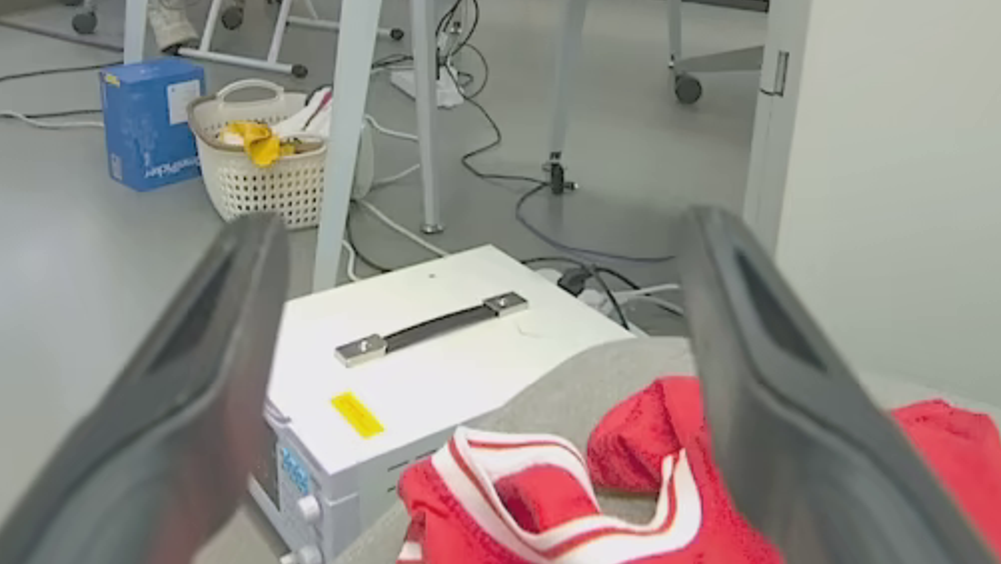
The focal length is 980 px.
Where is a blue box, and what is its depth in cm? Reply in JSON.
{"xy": [146, 91], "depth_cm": 142.2}
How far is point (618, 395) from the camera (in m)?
0.466
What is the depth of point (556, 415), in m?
0.451
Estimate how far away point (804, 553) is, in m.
0.075
